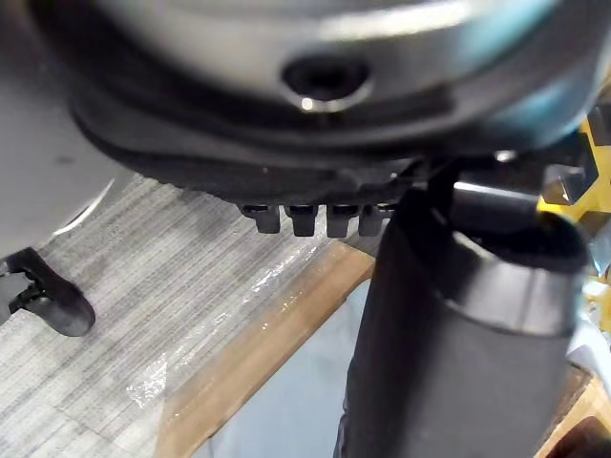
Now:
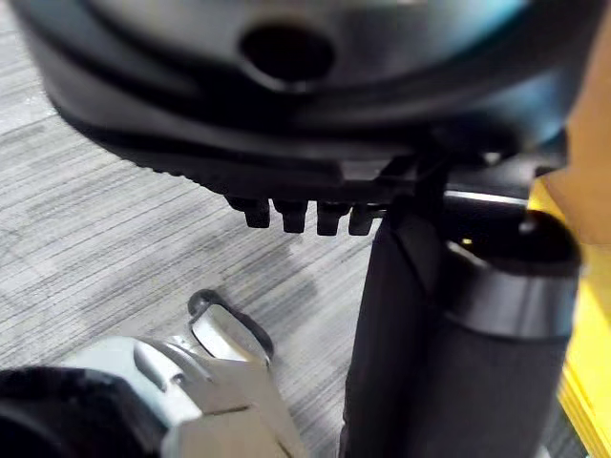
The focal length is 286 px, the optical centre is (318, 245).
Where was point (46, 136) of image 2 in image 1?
out of view
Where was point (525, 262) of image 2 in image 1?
on the gripper
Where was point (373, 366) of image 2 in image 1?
on the gripper
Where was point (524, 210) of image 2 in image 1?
on the gripper
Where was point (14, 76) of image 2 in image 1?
out of view
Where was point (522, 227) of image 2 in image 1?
on the gripper
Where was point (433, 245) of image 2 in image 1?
on the gripper
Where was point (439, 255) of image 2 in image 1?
on the gripper
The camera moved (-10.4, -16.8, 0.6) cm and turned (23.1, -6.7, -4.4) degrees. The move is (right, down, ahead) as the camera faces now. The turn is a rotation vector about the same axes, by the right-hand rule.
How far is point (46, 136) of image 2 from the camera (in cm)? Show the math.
Match in image 1: out of view, so can't triangulate
Depth by eye ≈ 54.6 cm
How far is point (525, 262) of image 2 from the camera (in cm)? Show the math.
Match in image 1: it moves with the camera, so can't triangulate
Depth by eye ≈ 4.7 cm
